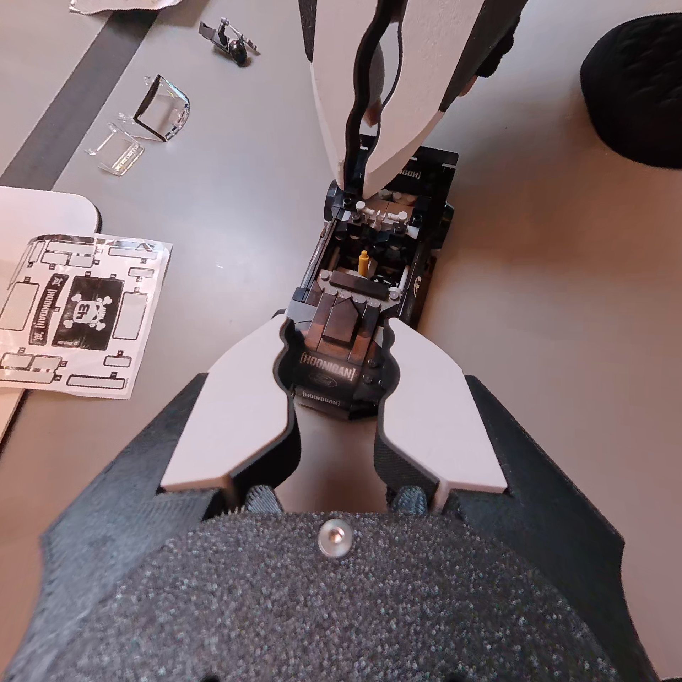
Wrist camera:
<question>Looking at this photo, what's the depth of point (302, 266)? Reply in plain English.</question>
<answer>Depth: 0.193 m.</answer>
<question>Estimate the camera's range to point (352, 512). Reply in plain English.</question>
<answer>About 0.151 m.</answer>
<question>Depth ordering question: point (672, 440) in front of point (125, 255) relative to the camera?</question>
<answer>Yes</answer>
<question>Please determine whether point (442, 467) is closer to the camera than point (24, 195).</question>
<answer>Yes</answer>
